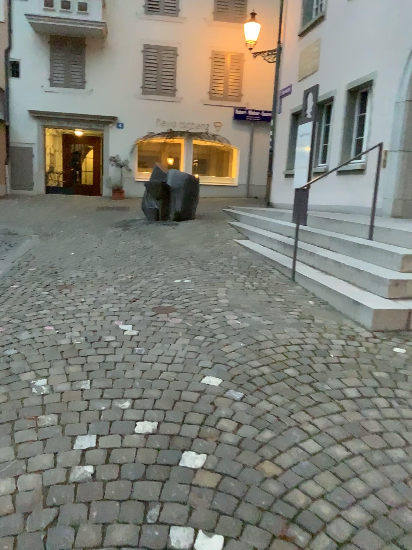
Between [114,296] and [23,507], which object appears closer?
[23,507]

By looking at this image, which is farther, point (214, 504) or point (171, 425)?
point (171, 425)

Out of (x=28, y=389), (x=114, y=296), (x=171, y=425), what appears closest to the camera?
(x=171, y=425)

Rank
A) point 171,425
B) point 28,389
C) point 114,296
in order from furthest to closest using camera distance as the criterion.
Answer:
point 114,296
point 28,389
point 171,425

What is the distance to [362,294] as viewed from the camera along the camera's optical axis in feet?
12.9

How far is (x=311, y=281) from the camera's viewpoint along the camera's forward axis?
466 centimetres

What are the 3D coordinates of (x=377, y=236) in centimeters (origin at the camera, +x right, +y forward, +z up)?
(178, 471, 34)

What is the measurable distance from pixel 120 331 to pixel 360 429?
1.82m

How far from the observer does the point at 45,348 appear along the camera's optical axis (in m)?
3.01

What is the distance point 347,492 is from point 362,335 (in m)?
1.79

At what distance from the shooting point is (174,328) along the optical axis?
3457mm

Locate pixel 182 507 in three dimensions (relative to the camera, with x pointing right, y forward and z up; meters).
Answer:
(-0.08, 1.70, -0.89)

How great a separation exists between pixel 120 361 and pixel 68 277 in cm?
217

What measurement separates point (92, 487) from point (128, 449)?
0.27 metres

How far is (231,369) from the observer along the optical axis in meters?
2.82

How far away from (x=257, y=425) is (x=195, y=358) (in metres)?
0.81

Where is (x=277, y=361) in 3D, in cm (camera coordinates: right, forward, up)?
(47, 296, -60)

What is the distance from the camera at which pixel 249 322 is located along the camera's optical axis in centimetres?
365

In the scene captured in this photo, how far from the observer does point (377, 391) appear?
259cm

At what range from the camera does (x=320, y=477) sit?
6.18 ft

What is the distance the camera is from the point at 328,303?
4168 mm

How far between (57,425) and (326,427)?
1293mm
